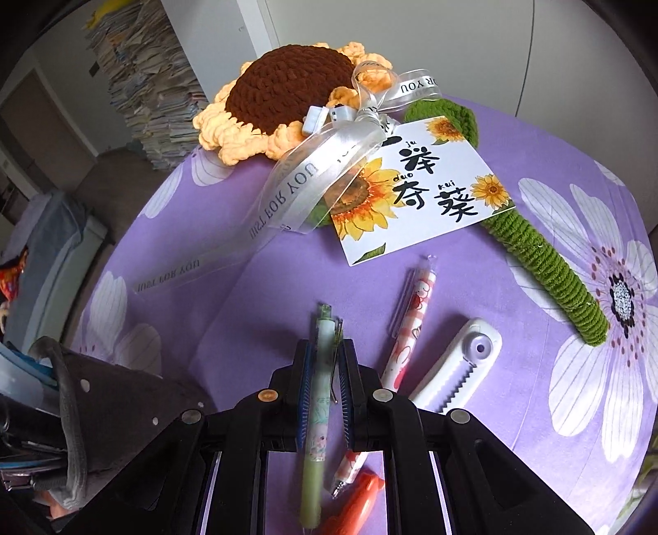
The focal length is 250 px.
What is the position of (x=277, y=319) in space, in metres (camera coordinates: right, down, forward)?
(-0.029, 0.022, 0.145)

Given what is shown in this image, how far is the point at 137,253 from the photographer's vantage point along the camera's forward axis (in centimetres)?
19.8

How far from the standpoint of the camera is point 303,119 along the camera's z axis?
175 mm

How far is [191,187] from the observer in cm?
22.4

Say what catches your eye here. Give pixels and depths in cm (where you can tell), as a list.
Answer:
- white ribbon (296,181): 12.7 cm
- pink patterned pen (411,329): 12.2 cm
- crocheted sunflower (284,91): 16.3 cm
- orange marker (354,506)
- green pen (319,412): 11.7 cm
- sunflower card (420,194): 13.4 cm

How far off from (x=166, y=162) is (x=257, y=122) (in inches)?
55.19

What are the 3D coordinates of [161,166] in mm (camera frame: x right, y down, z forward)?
(-1001, -701, 1183)

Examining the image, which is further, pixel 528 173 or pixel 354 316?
pixel 528 173

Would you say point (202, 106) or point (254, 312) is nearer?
point (254, 312)

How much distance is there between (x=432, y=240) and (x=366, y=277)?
49 mm

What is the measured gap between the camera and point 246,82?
17.1 cm

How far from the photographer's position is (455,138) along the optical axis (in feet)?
0.457

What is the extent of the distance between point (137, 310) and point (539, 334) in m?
0.292

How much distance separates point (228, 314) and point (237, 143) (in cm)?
13.5

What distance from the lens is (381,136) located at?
5.07 inches

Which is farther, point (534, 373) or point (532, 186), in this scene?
point (532, 186)

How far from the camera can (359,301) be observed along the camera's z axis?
14.2 cm

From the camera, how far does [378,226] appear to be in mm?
134
